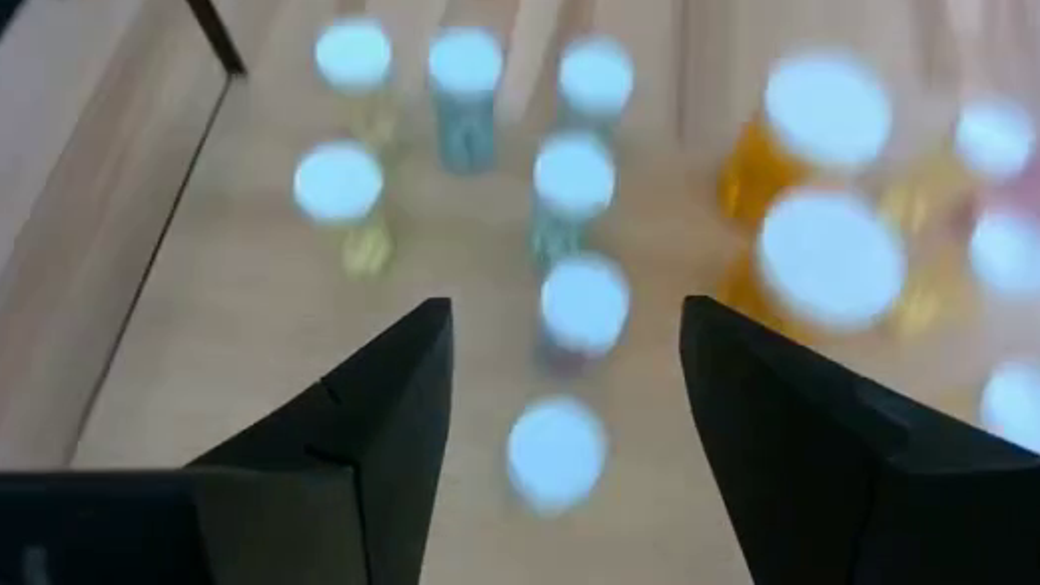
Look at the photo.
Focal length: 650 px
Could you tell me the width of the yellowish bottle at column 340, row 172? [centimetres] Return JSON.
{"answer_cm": 2.2}
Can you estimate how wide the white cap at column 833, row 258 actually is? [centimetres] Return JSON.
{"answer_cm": 4.4}
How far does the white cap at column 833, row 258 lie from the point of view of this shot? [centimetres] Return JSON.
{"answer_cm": 19.8}
